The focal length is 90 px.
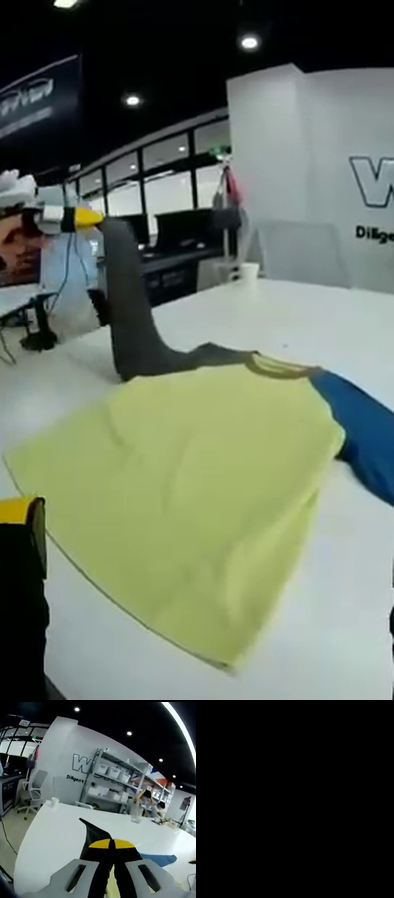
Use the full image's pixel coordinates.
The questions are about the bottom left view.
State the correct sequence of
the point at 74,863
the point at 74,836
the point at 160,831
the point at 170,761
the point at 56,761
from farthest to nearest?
the point at 170,761, the point at 56,761, the point at 160,831, the point at 74,836, the point at 74,863

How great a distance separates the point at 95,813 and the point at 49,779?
1.90 metres

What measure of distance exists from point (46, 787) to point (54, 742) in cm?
125.7

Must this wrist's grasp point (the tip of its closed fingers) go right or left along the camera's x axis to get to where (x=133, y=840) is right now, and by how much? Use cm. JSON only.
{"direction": "right", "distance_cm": 24.2}

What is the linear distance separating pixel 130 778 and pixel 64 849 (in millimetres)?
3172

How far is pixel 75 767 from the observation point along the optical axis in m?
2.33

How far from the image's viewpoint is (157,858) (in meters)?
0.37

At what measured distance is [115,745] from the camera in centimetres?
244.7

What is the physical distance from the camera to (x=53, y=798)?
0.70 metres

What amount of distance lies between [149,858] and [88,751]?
8.859 ft

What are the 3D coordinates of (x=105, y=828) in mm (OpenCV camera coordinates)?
(59, 230, 668)

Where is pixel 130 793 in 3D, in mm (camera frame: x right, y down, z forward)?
(1219, -242, 3108)

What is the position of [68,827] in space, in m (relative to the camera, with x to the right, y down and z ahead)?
(-0.201, 0.179, 0.532)

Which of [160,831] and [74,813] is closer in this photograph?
[74,813]

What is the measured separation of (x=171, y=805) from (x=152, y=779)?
9.917ft

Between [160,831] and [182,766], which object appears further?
[182,766]

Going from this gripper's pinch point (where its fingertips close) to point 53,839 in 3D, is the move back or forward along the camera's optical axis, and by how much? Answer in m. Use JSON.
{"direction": "forward", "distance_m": 0.252}

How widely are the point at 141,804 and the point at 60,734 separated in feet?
9.18

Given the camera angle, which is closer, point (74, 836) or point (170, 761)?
point (74, 836)

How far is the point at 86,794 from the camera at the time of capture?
81.24 inches

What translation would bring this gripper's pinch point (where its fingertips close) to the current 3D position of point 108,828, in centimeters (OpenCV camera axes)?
(6.5, 18.5, 55.6)

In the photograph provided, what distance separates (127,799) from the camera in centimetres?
253.9

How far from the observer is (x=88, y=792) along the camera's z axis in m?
2.06

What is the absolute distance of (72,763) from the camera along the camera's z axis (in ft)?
7.42

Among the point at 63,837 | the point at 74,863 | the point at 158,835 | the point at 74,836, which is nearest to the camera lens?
the point at 74,863

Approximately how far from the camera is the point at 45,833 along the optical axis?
15.27 inches

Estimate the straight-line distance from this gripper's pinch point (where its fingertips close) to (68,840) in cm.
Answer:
38.7
